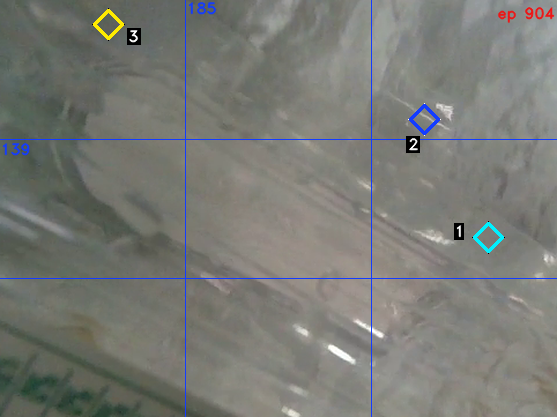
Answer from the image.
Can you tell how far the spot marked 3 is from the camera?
0.076 m
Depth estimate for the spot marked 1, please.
0.091 m
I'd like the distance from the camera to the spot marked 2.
0.080 m
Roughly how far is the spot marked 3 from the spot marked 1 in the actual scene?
0.082 m
